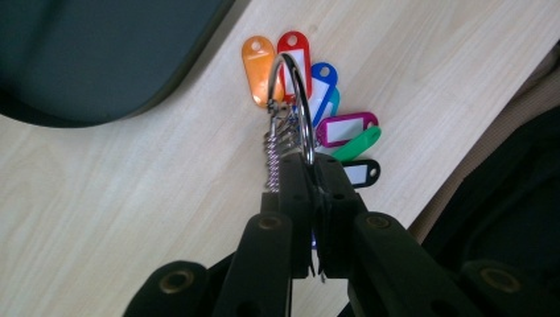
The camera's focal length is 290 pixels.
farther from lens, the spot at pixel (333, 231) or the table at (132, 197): The table at (132, 197)
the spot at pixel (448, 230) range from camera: 28.3 centimetres
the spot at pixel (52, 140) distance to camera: 19.0 centimetres
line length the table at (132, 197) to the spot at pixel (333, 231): 17.2 centimetres
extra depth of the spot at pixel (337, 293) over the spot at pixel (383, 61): 3.5 centimetres
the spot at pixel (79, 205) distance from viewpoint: 20.1 centimetres
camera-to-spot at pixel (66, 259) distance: 20.8 centimetres
